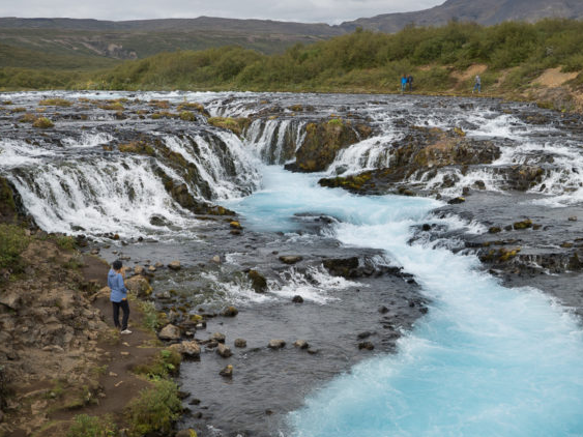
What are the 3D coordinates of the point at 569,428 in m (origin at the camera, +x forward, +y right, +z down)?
(9.58, 4.51, 3.43)

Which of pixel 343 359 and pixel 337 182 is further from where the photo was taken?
pixel 337 182

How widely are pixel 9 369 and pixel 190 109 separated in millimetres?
27837

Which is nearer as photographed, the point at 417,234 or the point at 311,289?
the point at 311,289

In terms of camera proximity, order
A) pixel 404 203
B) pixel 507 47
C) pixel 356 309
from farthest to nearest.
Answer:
pixel 507 47 > pixel 404 203 > pixel 356 309

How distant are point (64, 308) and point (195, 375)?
10.2 ft

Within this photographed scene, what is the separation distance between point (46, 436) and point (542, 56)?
2005 inches

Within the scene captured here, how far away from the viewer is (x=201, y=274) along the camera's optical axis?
14882 mm

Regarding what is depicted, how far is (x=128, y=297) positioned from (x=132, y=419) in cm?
457

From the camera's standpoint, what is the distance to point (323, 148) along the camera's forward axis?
96.6ft

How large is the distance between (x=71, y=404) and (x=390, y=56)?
56388 mm

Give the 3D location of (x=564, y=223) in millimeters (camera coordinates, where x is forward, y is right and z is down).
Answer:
(18779, 8586, 166)

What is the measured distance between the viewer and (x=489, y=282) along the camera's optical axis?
15.2 meters

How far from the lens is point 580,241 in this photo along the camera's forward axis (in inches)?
654

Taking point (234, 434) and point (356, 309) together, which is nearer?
point (234, 434)

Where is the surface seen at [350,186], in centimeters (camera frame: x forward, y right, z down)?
(2492, 248, -133)

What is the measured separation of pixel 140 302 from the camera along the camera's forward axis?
12.8m

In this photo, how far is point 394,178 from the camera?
25.6 meters

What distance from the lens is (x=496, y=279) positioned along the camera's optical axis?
50.1 ft

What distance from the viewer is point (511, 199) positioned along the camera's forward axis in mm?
22026

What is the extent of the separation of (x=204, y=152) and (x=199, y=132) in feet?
6.25

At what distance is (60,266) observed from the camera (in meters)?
13.5

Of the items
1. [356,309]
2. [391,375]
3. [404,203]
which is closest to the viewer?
[391,375]
